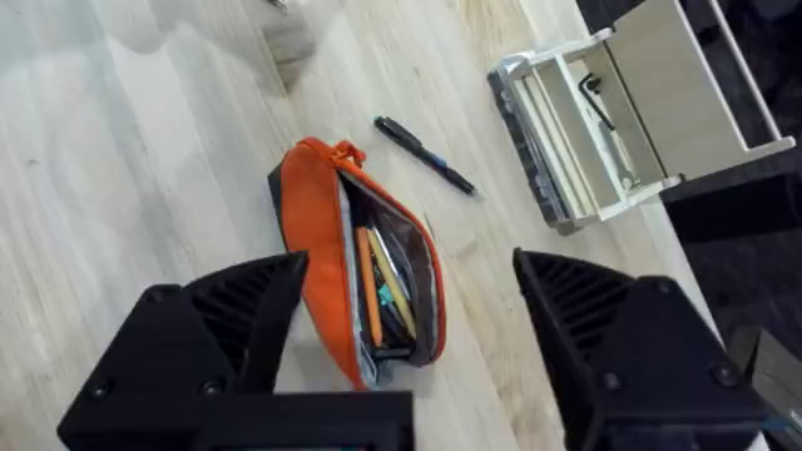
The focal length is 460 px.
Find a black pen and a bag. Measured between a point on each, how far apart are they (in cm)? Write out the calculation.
Black pen: at (391, 129), depth ≈ 47.6 cm
Bag: at (374, 279), depth ≈ 42.2 cm
Difference across the image ≈ 15.0 cm
Depth difference = 47.6 − 42.2 = 5.4 cm
Total distance = √(difference across the image² + depth difference²) = √(15.0² + 5.4²) = 15.9 cm
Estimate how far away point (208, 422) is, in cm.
9.6
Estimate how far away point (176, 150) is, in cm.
41.6
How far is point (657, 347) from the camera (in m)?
0.117
